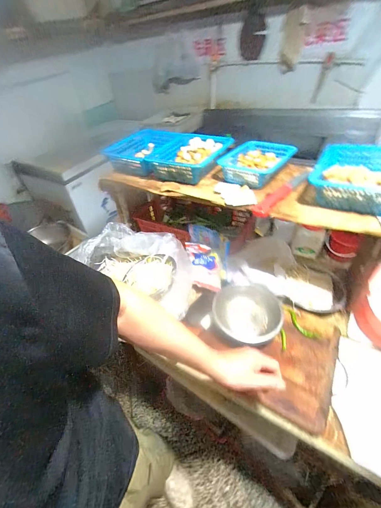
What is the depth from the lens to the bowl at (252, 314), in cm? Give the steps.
Opposite edges: (211, 314), (283, 314)
Real size across the line of sight ≈ 20.3 cm
Apparent size = 283 - 211 = 72 px
Focal length ≈ 240 px
Distance from the camera = focal length * real size / apparent size = 240 * 20.3 / 72 = 67.7 cm
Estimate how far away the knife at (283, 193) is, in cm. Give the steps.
Opposite edges: (255, 216), (309, 170)
Real size across the line of sight ≈ 18.7 cm
Apparent size = sqrt((309 - 255)^2 + (216 - 170)^2) = 71 px
Distance from the camera = focal length * real size / apparent size = 240 * 18.7 / 71 = 63.2 cm
